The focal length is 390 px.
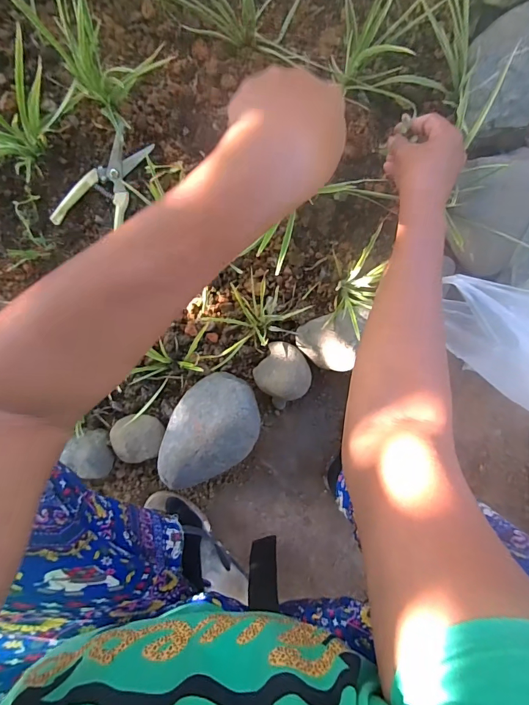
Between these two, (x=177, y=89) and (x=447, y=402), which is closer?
(x=447, y=402)

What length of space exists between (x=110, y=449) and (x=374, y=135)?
60.1 cm

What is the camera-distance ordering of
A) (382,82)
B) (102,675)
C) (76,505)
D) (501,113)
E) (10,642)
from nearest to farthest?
(102,675) < (10,642) < (76,505) < (501,113) < (382,82)

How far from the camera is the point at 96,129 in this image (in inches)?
21.51

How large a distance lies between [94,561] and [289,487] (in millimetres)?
367

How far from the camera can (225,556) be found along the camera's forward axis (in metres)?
0.663

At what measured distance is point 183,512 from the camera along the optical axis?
2.170ft

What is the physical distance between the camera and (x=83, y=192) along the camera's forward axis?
0.561 m

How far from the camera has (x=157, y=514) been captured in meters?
0.574

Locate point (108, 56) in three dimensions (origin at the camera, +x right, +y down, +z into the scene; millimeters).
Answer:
(-214, -405, 532)

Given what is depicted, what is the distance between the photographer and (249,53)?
526 millimetres

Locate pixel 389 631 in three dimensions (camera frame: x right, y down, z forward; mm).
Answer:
(67, 150, 209)

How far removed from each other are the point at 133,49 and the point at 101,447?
1.877ft

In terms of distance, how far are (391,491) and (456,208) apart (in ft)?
1.315

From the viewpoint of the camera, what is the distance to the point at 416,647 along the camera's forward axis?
0.188 meters

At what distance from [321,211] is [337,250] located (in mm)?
60

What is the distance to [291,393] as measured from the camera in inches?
21.89

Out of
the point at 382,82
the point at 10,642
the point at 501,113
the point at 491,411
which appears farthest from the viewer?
the point at 491,411

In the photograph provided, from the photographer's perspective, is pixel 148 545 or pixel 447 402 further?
pixel 148 545

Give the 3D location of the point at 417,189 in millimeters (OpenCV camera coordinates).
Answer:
(152, -162, 386)

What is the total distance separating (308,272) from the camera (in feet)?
1.885

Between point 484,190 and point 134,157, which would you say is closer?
point 484,190

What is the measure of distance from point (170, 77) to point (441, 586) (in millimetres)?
642
